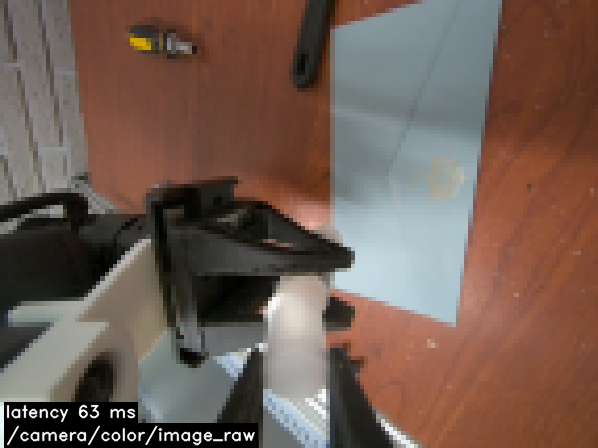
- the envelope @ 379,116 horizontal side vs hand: Right.
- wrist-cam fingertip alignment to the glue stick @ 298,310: Right: 0.2 cm; up: 1.2 cm.
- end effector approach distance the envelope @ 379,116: 15.2 cm.
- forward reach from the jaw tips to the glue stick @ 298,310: 1.2 cm.
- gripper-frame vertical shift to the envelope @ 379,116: Up: 6.6 cm.
